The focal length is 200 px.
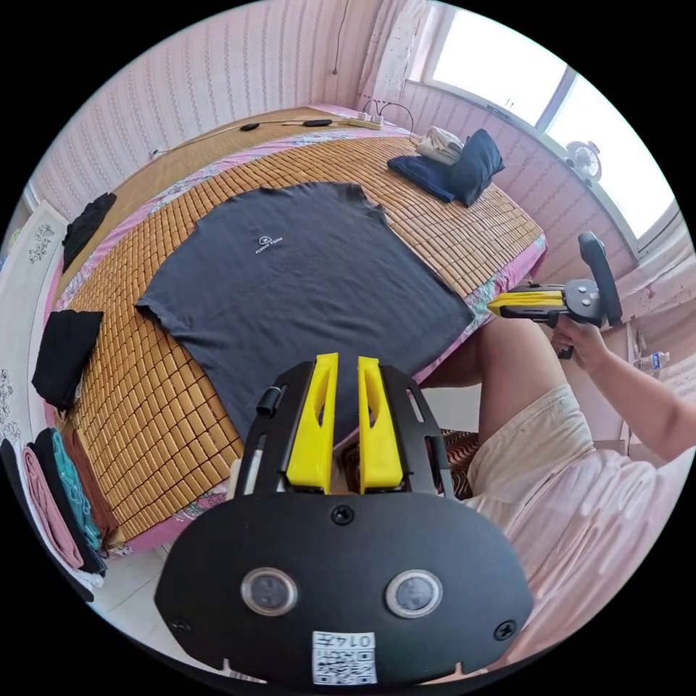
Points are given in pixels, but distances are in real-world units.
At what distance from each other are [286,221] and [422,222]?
14.35 inches

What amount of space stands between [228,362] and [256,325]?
0.081 metres

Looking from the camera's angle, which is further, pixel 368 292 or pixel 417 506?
pixel 368 292

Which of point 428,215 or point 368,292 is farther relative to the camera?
point 428,215

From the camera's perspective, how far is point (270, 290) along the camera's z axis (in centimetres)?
36.7

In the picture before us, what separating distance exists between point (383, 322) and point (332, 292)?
113mm

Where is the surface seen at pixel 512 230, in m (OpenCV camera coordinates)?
(0.622, -0.478, 0.553)

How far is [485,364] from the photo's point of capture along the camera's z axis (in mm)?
423

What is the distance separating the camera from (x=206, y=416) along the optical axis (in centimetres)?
29.4

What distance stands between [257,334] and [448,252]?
48.9 centimetres

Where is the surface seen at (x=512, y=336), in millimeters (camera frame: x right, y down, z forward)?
(359, -42, 372)

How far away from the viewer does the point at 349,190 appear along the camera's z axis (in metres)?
0.463

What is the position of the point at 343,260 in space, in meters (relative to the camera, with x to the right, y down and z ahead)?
(-0.018, -0.197, 0.402)

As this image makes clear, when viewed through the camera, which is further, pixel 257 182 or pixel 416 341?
pixel 257 182

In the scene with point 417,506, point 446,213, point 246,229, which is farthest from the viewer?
point 446,213

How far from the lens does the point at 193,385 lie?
0.305 meters

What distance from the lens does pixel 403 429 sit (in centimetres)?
7.6

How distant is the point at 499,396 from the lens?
33.9 centimetres

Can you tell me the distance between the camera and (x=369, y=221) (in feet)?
1.445

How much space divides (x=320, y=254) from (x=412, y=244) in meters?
0.226

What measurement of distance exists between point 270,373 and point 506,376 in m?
0.453

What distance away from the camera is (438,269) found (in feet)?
1.421

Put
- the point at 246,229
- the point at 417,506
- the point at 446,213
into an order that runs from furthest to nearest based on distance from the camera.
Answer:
the point at 446,213 > the point at 246,229 > the point at 417,506
